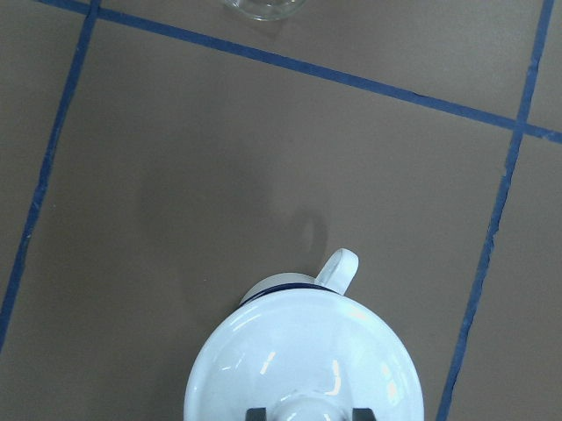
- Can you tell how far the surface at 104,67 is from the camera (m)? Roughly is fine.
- 0.36 metres.
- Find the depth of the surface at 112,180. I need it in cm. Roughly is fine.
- 36 centimetres.
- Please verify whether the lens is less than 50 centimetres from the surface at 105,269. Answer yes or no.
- Yes.
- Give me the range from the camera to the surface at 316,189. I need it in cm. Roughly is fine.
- 36 centimetres.
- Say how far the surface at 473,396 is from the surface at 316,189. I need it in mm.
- 234 millimetres.
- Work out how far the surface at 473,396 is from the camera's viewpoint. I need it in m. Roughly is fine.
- 0.37 metres.
